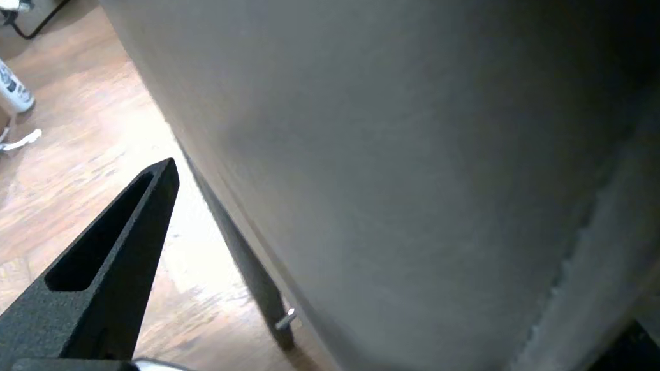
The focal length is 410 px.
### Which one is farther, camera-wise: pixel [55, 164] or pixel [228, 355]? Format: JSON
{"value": "pixel [55, 164]"}

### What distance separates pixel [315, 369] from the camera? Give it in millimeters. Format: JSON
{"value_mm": 685}

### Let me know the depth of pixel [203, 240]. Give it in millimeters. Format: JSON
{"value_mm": 892}

